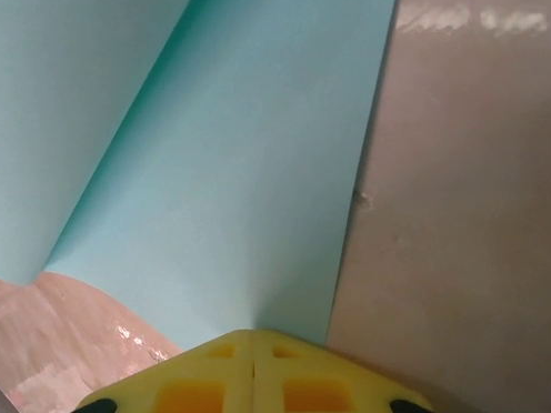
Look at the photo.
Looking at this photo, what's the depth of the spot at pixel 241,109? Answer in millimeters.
The spot at pixel 241,109 is at a depth of 72 millimeters.

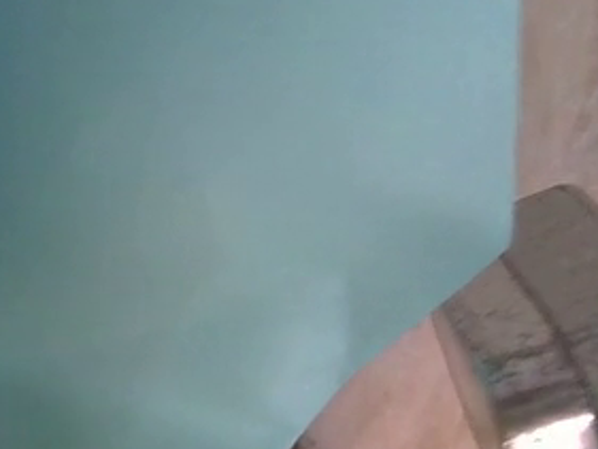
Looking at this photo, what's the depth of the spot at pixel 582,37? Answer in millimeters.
The spot at pixel 582,37 is at a depth of 302 millimeters.

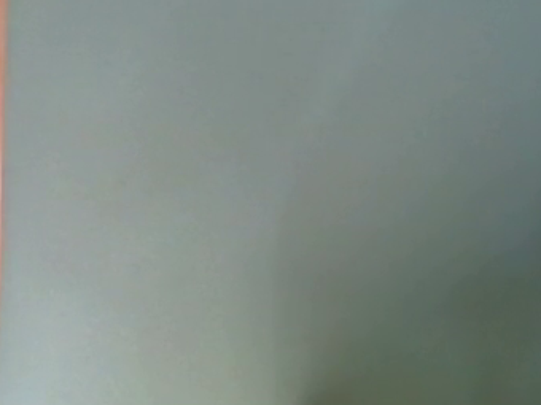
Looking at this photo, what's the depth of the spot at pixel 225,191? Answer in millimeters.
The spot at pixel 225,191 is at a depth of 85 millimeters.

